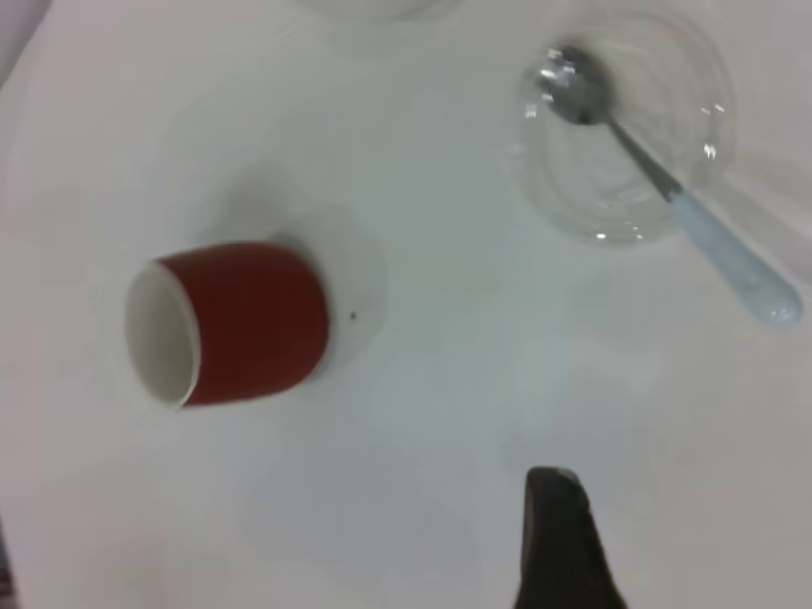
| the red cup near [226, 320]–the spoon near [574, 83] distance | 20 cm |
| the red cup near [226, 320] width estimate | 11 cm |
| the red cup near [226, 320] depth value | 40 cm |
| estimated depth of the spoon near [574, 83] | 31 cm |
